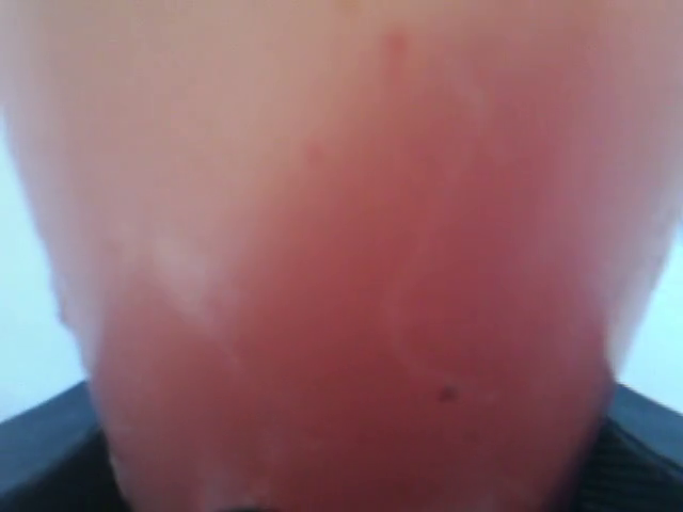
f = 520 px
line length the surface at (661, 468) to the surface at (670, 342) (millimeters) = 182
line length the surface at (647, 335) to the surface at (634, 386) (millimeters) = 24
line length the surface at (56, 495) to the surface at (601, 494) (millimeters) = 74
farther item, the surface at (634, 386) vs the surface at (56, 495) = surface at (634, 386)
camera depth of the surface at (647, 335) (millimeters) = 229
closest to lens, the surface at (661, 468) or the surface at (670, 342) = surface at (661, 468)
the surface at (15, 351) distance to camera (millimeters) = 354
